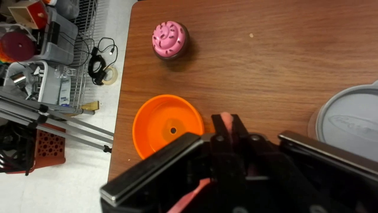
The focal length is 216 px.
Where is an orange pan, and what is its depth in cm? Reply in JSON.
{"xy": [160, 118], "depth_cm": 28.0}
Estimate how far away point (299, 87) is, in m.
0.24
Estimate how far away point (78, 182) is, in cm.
127.6
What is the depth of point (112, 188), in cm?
8.7
